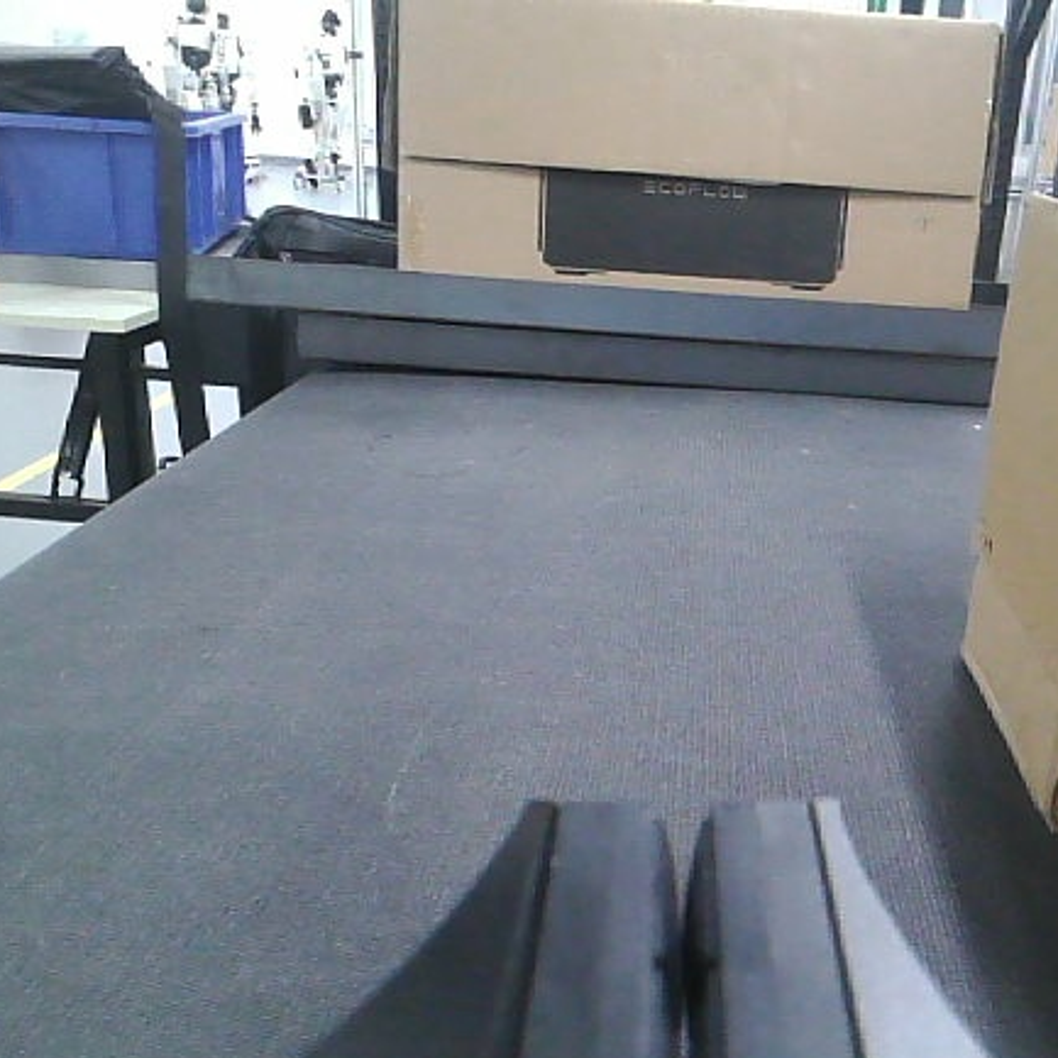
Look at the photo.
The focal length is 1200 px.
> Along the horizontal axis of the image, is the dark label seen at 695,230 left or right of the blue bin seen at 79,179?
right
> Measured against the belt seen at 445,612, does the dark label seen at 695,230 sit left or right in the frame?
right
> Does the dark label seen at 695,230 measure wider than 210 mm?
no
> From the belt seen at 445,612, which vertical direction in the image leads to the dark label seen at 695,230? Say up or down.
up
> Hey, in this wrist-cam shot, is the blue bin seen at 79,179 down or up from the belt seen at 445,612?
up
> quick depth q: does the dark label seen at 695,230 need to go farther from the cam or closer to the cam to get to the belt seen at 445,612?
closer
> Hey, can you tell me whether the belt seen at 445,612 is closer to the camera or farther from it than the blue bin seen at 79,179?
closer
